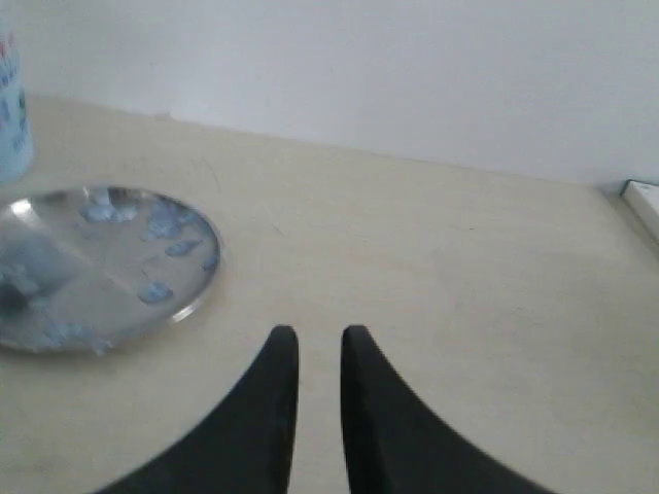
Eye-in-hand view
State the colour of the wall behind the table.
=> The wall is a pale white or light grey.
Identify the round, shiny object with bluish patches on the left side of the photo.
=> It looks like a plate or shallow tray.
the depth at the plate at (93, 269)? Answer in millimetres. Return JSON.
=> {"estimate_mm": 412}
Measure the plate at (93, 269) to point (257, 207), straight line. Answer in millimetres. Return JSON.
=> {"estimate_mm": 172}
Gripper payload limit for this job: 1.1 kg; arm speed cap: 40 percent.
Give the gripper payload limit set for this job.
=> 1.1 kg
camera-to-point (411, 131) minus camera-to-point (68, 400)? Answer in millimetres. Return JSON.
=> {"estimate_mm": 343}
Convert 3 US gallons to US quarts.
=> 12 quarts
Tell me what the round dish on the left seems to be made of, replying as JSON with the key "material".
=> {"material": "metal"}
